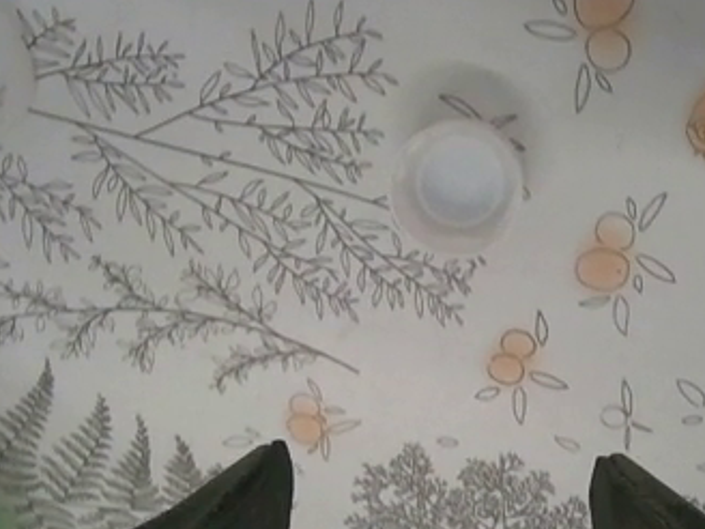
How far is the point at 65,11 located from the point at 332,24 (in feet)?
0.215

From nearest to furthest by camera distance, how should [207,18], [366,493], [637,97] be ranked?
[637,97], [207,18], [366,493]

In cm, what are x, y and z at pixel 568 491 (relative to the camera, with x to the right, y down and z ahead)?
(6.0, 6.3, 22.7)

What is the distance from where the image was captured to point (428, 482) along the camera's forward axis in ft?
0.780

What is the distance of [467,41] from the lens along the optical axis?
194mm

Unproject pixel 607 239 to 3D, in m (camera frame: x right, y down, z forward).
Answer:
(0.062, -0.006, 0.201)

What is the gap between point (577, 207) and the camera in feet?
0.656

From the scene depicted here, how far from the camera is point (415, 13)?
19.5 centimetres

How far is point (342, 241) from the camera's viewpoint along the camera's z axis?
21.9 cm

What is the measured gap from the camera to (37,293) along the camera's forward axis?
9.77 inches

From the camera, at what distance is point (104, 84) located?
22.1 centimetres

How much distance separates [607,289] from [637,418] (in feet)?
0.124

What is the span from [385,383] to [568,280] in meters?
0.058

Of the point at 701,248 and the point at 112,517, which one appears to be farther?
the point at 112,517

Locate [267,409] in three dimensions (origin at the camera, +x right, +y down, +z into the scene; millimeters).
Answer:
(-24, 42, 242)

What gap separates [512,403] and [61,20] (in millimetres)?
147

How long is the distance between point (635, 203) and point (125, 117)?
127 mm

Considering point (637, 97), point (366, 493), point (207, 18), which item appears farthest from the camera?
point (366, 493)

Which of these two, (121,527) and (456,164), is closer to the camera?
(456,164)

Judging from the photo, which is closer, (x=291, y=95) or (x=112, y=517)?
(x=291, y=95)

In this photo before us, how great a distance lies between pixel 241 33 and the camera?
0.681ft

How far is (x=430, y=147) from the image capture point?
0.204 metres

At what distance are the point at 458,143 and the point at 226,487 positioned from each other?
0.110 meters
